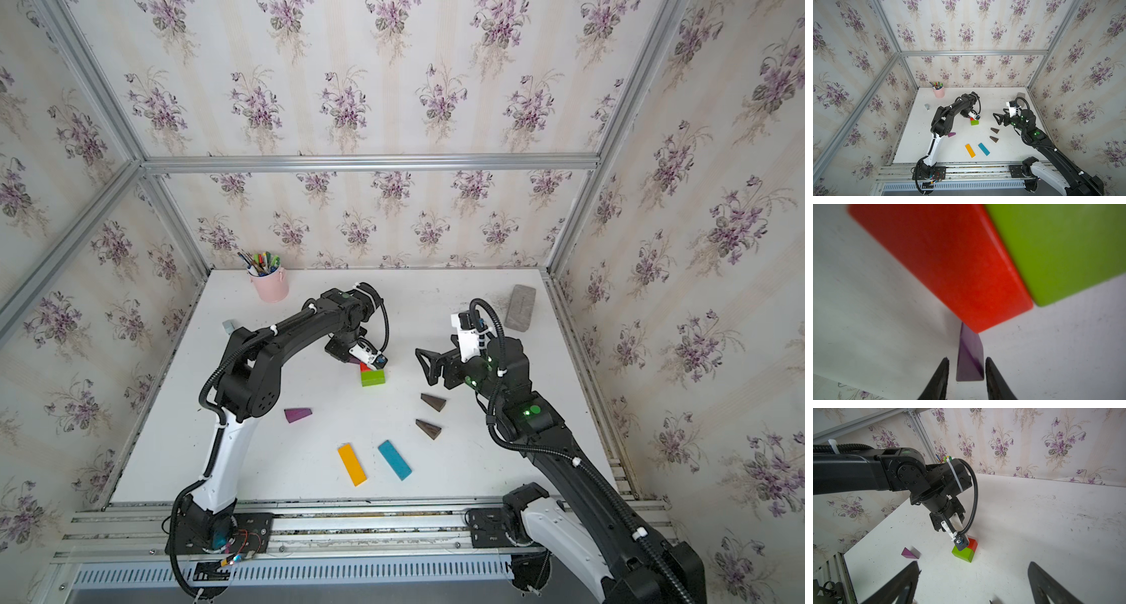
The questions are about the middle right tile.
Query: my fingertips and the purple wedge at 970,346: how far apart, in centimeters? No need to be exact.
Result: 2 cm
